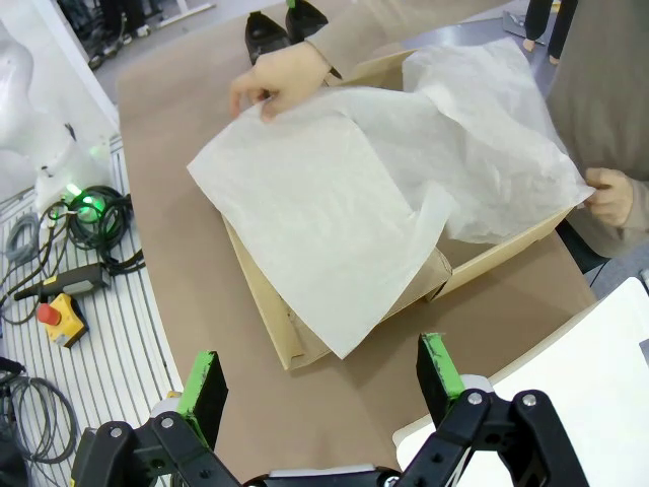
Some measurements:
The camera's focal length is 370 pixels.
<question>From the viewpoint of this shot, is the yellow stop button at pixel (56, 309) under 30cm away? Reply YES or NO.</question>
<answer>NO.</answer>
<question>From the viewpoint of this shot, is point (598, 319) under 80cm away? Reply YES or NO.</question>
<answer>YES.</answer>
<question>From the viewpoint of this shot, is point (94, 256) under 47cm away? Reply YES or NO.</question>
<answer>NO.</answer>
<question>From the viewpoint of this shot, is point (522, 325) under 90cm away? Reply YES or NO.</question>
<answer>YES.</answer>
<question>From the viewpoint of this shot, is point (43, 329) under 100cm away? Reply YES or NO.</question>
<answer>YES.</answer>
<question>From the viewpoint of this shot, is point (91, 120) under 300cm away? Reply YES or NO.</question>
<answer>YES.</answer>
